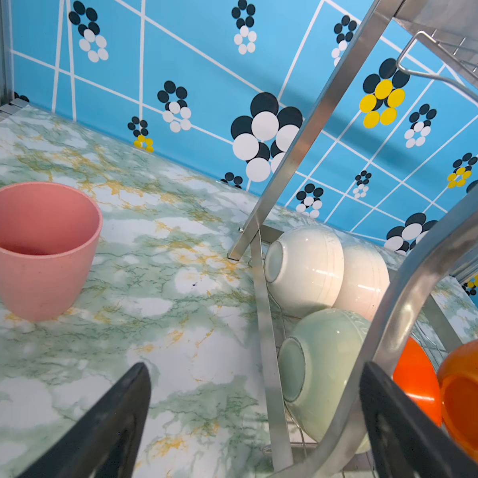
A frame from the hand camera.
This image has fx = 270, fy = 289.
How far forward until the jaws are level with the cream-white bowl at (305, 256)? In cm, please. -> Approximately 20.3cm
Tool tip moves 10cm along its heading. Still short of the pink cup at (36, 223) afterwards? Yes or no? -> Yes
With respect to the gripper, is the cream-white bowl at (305, 256) located on the left or on the right? -> Right
Horizontally speaking, is the pink cup at (36, 223) right of the tool tip? Yes or no? -> No
